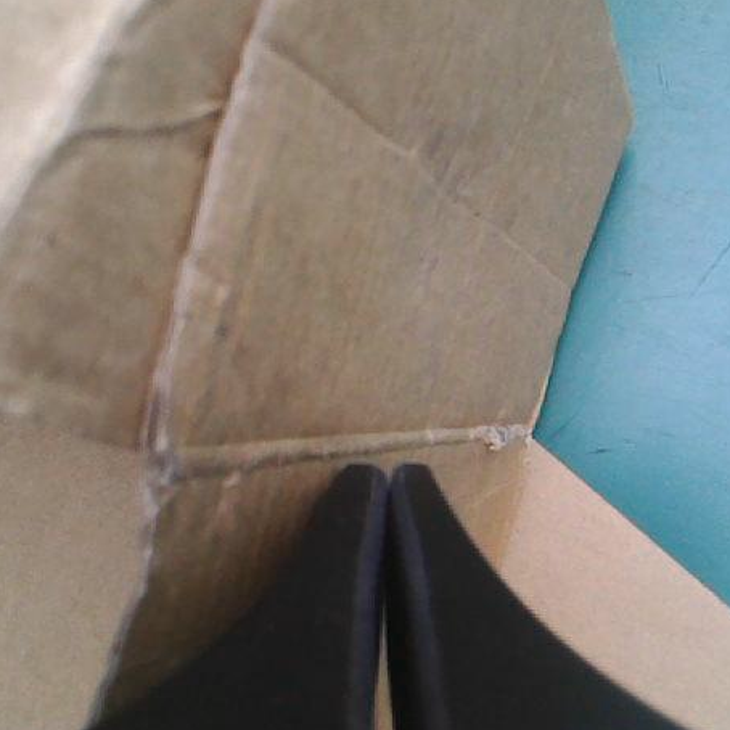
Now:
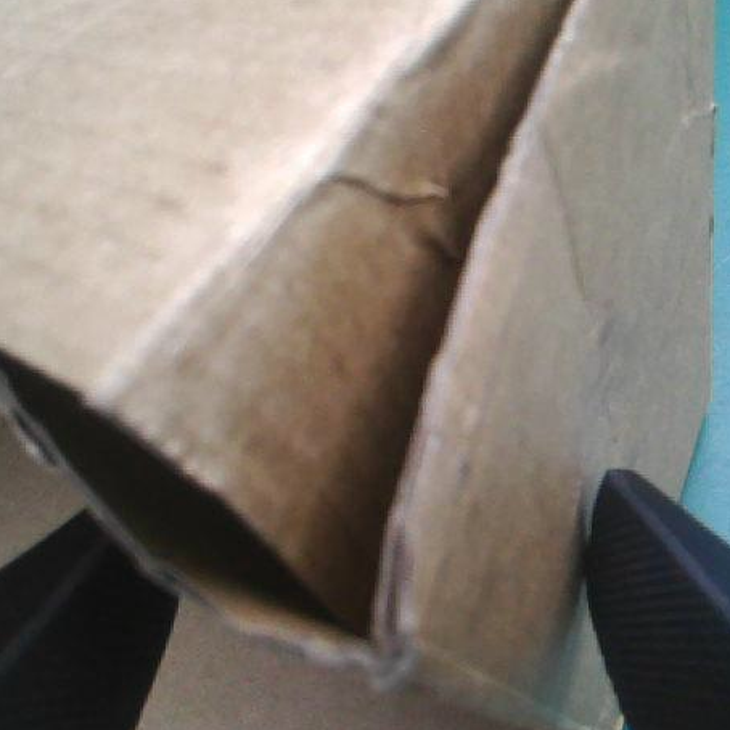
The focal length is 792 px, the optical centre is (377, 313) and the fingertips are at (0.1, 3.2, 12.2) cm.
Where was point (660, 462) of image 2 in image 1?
[553, 209]
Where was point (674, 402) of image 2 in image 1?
[568, 153]
